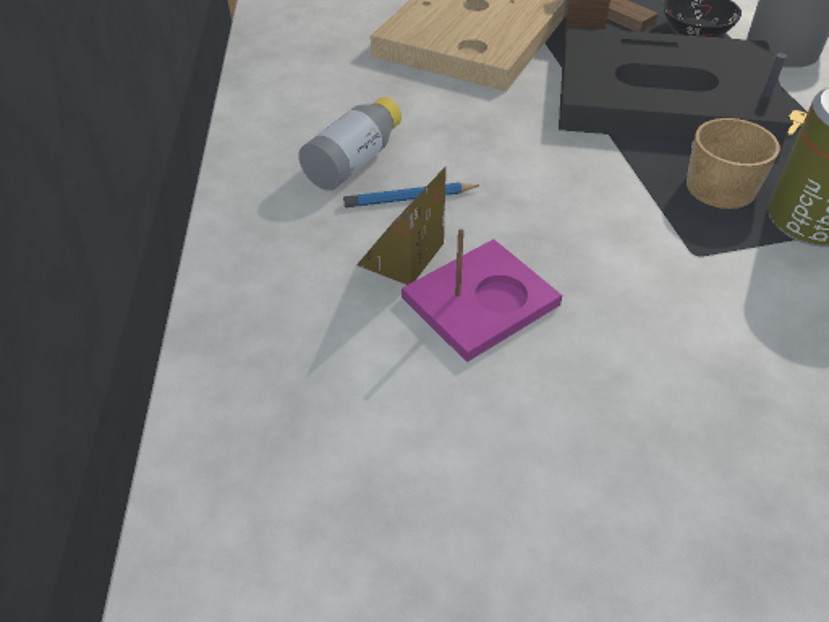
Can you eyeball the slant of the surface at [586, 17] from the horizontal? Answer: approx. 90 deg
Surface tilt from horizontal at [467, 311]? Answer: approx. 0 deg
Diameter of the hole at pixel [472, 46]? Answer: approx. 31mm
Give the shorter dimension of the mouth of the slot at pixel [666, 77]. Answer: approx. 44mm
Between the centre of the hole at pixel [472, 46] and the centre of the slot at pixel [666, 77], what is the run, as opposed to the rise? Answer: approx. 198mm
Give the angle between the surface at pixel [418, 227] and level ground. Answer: approx. 90 deg
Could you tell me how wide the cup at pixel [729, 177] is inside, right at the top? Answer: approx. 62mm
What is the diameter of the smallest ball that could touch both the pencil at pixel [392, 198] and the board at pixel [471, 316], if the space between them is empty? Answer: approx. 72mm
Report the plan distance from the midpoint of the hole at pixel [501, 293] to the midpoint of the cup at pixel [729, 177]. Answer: approx. 249mm
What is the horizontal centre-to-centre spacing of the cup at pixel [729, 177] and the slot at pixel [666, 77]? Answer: approx. 137mm
